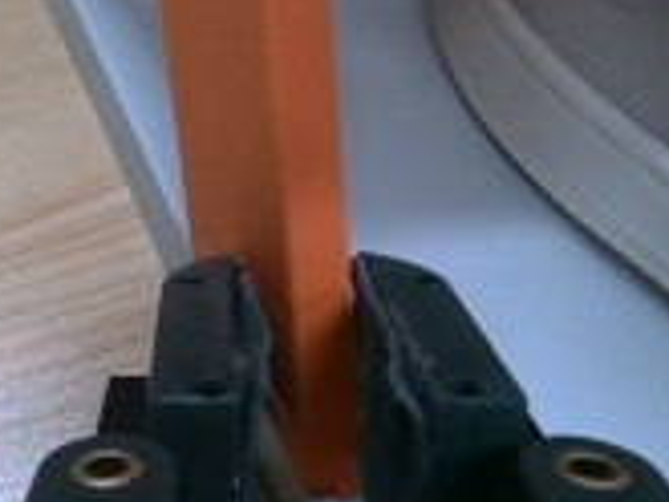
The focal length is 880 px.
What's the additional depth of the point at (370, 74) compared with the point at (306, 95)?
A: 35 mm B: 76 mm
-> B
If you measured from the camera, how much farther would the point at (6, 261) be than the point at (358, 406)?
A: 70 mm B: 128 mm C: 235 mm D: 39 mm
-> D
camera to the point at (589, 224) distance pls
A: 80 mm B: 229 mm C: 136 mm
-> C
is the point at (537, 216) more distant from the lens than the point at (245, 305)
A: Yes B: No
-> A
How distant is the point at (245, 305) from the point at (537, 216)?
A: 66 mm B: 31 mm
-> A
The point at (370, 74) from the point at (358, 406), distance?
A: 80 mm B: 169 mm C: 38 mm
-> A
